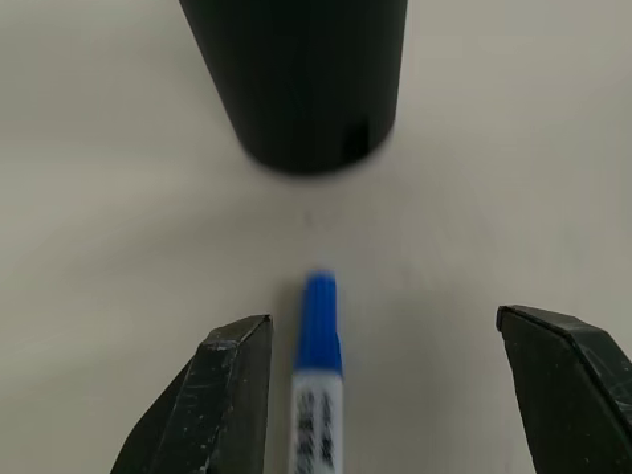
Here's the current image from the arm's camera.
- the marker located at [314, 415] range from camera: 11.1 centimetres
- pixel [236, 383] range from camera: 7.2 centimetres
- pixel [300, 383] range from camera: 11.5 centimetres
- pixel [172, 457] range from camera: 6.1 centimetres
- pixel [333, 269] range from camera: 14.1 centimetres
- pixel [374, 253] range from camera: 14.2 centimetres
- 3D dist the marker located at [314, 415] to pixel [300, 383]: 0.8 centimetres
